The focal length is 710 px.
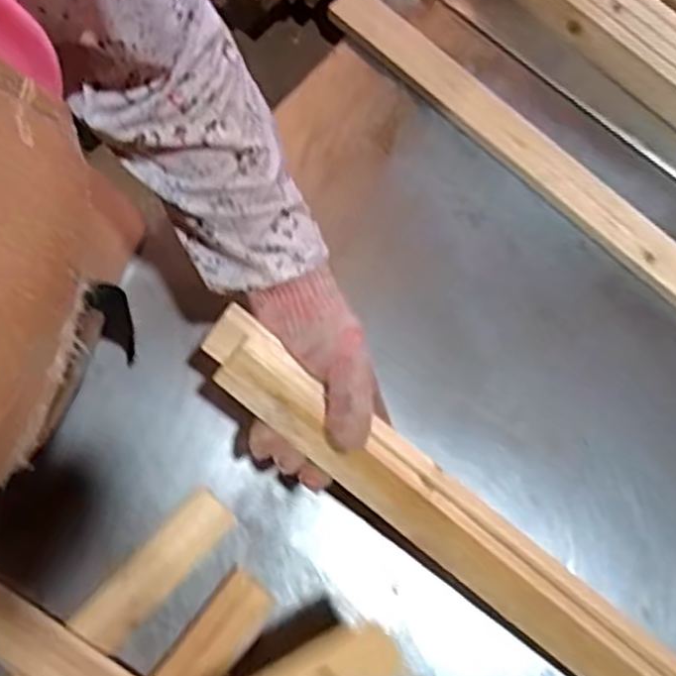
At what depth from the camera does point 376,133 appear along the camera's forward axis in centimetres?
65.4

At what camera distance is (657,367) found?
0.60 metres

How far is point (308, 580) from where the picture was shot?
0.55 metres

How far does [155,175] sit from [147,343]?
0.20m

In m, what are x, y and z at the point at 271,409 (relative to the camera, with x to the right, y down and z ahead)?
(-0.045, 0.049, 0.476)

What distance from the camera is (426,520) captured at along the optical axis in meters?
0.48

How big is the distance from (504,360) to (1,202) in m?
0.45

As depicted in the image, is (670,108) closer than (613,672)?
No

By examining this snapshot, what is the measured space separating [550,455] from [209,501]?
0.28 metres

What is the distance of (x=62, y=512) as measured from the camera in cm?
55.0

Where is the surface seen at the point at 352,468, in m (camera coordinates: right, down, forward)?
(0.009, 0.089, 0.480)

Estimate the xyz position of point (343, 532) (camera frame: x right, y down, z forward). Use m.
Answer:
(0.004, 0.157, 0.564)

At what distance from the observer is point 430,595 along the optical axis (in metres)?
0.56

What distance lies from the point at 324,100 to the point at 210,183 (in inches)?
10.91

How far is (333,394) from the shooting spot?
17.76 inches

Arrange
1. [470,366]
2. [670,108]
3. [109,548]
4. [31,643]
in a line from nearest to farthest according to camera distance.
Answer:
[31,643] → [109,548] → [470,366] → [670,108]

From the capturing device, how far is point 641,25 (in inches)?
25.49

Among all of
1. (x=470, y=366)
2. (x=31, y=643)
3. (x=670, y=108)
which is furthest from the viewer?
(x=670, y=108)

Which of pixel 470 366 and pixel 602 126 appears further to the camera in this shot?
pixel 602 126

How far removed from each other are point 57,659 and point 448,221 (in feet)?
1.53

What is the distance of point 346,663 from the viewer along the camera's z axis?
16.61 inches

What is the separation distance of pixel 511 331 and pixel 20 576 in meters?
0.44

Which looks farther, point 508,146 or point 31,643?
point 508,146
